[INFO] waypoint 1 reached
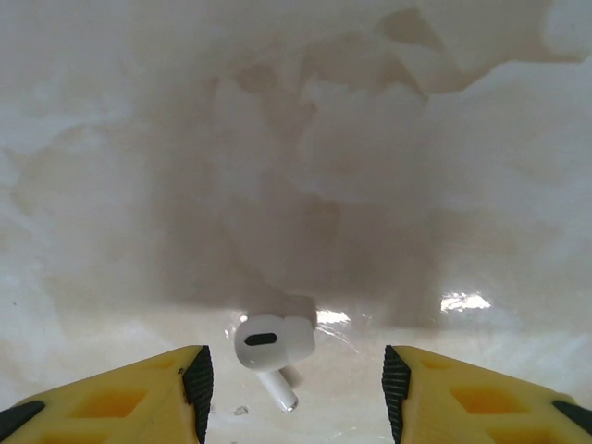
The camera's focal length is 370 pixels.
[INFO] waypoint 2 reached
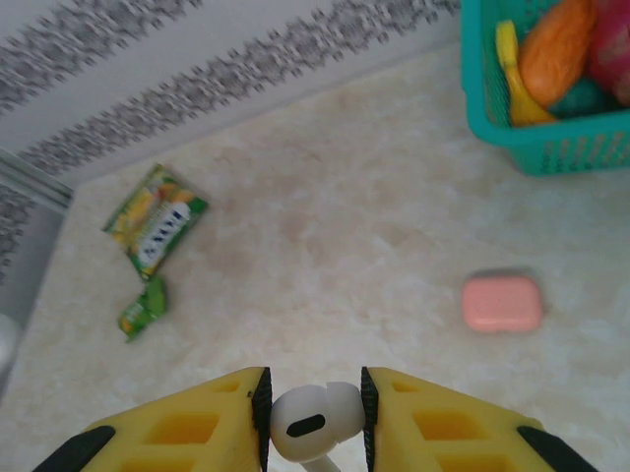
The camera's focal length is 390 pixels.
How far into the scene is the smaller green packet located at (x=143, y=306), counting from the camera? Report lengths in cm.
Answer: 48.6 cm.
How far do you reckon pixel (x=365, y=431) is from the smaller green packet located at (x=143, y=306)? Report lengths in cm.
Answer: 46.0 cm.
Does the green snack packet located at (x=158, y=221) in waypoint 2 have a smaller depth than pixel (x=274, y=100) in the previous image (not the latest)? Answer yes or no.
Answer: No.
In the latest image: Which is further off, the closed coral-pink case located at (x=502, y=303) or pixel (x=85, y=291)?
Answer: Pixel (x=85, y=291).
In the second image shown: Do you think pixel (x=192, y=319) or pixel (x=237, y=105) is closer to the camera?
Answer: Pixel (x=192, y=319).
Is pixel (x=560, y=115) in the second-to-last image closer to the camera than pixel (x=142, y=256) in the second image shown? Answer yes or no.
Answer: Yes.
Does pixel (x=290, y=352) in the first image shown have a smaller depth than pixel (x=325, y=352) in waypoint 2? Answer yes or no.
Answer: Yes.
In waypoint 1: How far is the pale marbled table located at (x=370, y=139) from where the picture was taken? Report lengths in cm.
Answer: 9.1 cm.
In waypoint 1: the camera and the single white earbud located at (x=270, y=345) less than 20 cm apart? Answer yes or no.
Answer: Yes.
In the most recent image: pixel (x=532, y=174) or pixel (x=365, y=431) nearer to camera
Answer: Pixel (x=365, y=431).
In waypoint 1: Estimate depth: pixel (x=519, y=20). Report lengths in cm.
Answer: 8.0 cm.
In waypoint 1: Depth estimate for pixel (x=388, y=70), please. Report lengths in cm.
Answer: 8.6 cm.
